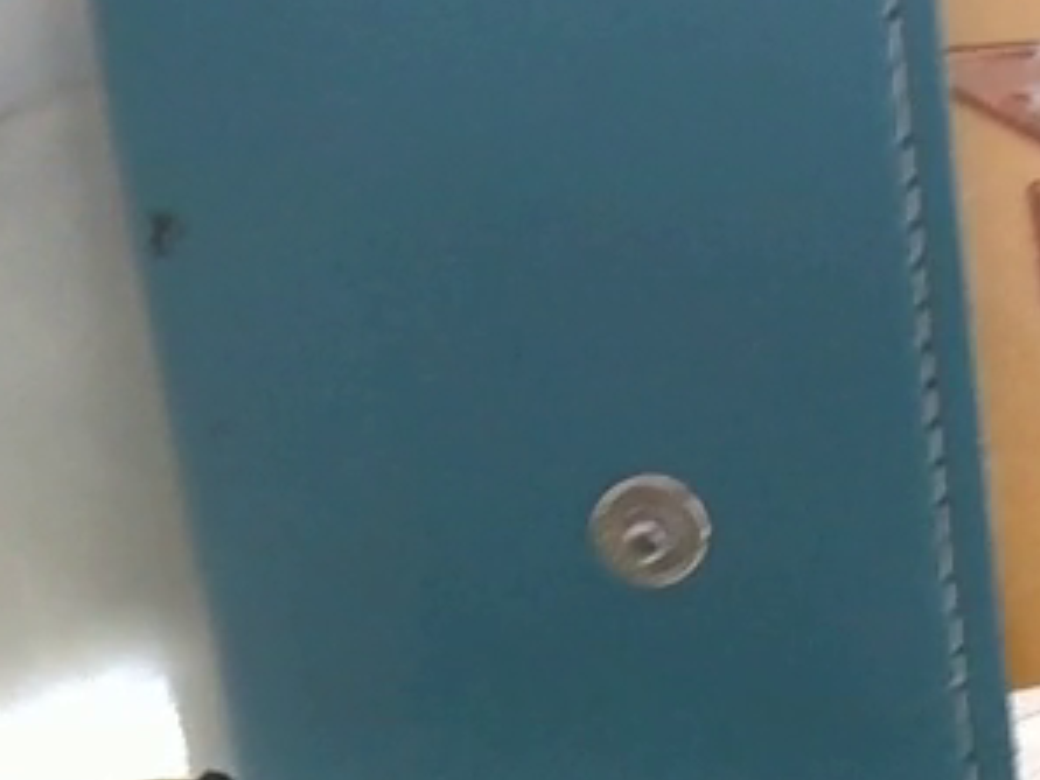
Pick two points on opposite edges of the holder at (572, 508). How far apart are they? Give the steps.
Physical span ≈ 5.5 cm
Opposite edges: (202, 562), (979, 451)
Apparent span = sqrt((979 - 202)^2 + (562 - 451)^2) = 785 px
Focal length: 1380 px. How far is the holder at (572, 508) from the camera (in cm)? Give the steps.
Depth = focal length * physical span / apparent span = 1380 * 5.5 / 785 = 9.7 cm
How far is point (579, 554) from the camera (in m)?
0.09
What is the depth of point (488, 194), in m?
0.09
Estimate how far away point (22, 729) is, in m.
0.12
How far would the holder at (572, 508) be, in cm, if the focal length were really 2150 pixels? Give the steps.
Depth = focal length * physical span / apparent span = 2150 * 5.5 / 785 = 15.1 cm
